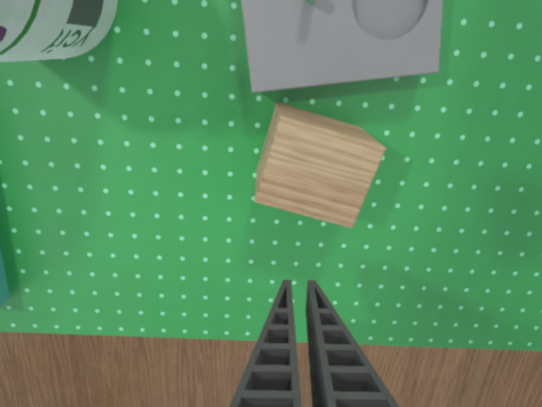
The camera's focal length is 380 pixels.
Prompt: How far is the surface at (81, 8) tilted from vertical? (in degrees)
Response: 0

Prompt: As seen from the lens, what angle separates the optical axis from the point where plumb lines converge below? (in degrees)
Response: 22

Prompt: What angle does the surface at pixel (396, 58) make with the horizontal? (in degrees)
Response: 0

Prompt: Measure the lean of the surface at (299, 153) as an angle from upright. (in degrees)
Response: 90

